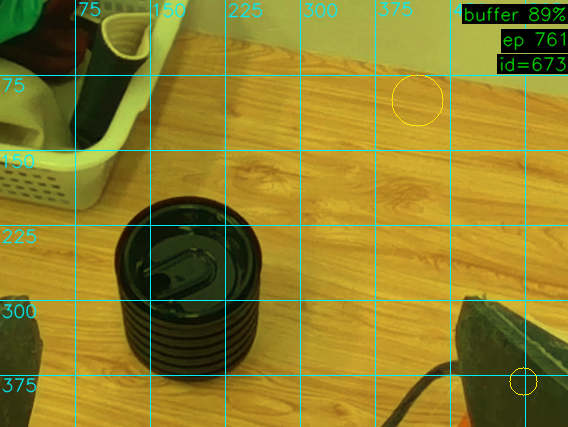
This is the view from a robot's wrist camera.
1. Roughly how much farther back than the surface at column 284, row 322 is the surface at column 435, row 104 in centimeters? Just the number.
13.7
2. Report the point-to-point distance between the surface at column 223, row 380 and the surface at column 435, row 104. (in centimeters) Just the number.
31.6
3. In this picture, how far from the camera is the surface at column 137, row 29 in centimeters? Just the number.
60.1
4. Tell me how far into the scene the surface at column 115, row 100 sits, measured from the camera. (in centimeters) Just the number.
56.7
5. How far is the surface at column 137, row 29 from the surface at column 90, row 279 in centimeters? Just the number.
18.5
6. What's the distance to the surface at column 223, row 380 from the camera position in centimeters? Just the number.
55.6
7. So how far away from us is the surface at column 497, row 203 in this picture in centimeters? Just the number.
66.0
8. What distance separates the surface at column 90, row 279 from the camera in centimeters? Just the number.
59.6
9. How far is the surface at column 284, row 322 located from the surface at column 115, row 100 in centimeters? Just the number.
19.5
